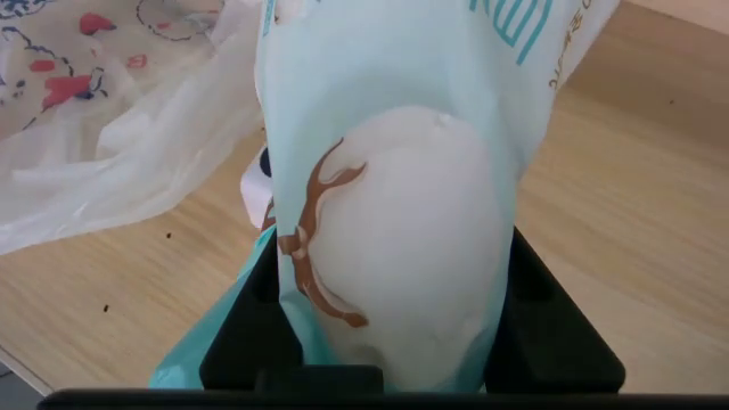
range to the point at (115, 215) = 17.1 centimetres
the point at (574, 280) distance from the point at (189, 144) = 24.1 centimetres
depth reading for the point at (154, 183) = 17.7 centimetres
